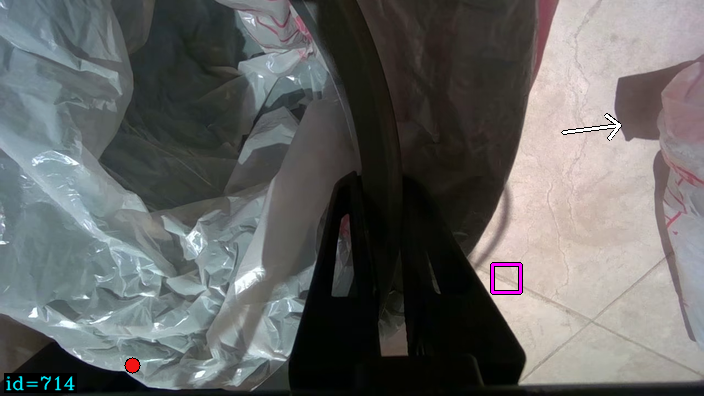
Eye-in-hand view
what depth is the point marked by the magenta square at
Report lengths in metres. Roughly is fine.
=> 0.45
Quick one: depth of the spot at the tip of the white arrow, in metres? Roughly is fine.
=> 0.34
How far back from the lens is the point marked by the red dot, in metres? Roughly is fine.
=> 0.16
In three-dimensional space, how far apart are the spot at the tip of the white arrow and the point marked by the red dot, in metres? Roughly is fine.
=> 0.43
